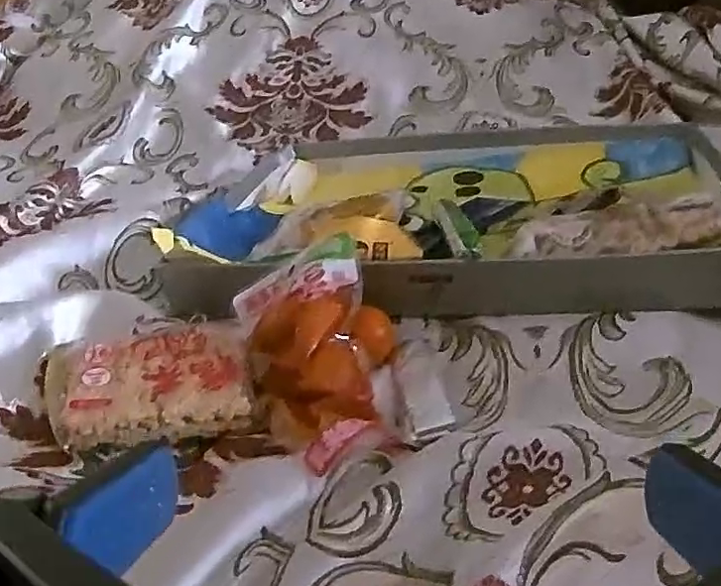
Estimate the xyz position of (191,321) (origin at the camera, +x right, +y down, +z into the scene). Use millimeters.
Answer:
(-99, 17, 423)

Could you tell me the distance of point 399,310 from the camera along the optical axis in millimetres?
409

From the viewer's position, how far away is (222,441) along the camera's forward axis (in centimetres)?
34.3

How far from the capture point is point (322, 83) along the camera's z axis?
75.8 centimetres

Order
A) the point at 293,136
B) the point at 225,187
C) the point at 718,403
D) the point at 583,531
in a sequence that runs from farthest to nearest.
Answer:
the point at 293,136 > the point at 225,187 > the point at 718,403 > the point at 583,531

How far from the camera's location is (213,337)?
0.390 metres

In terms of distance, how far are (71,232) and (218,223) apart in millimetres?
109

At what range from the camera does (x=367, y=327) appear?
1.263 ft

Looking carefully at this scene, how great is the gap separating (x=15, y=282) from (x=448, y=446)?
31.9 cm

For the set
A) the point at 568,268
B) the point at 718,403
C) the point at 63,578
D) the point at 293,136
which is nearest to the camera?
the point at 63,578

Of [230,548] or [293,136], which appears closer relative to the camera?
[230,548]

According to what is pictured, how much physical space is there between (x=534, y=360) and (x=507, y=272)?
0.165ft

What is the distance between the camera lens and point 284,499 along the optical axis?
29.8 centimetres

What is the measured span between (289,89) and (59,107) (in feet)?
0.839

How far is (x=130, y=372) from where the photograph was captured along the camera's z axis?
0.365 metres

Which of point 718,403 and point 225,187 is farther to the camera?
point 225,187

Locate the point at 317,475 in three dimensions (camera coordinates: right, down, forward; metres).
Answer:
(-0.019, 0.077, 0.306)

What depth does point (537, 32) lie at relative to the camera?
79.3 centimetres

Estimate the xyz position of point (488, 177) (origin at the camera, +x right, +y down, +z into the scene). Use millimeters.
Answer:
(104, -94, 590)

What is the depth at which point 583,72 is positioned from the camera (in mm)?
755

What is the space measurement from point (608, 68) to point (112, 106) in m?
0.531

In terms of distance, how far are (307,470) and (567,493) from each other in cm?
11.0

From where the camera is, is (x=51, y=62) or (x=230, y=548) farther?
(x=51, y=62)
